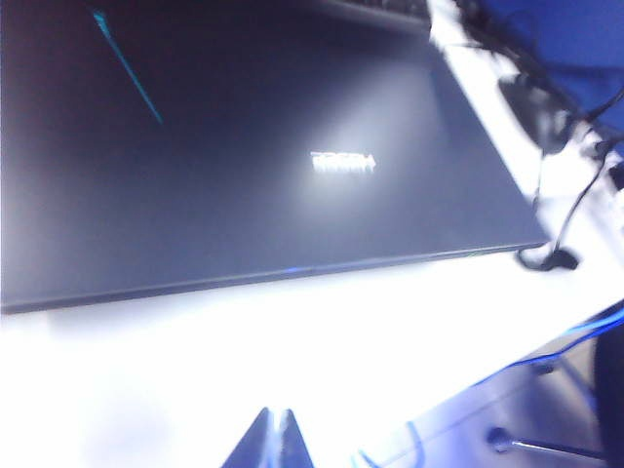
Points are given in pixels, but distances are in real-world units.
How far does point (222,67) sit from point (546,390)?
Looks like 144.4 centimeters.
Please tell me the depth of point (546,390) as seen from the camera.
Maybe 136.9 centimeters.
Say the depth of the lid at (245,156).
It's 25.9 centimeters away.
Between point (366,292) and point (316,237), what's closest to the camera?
I'd say point (316,237).
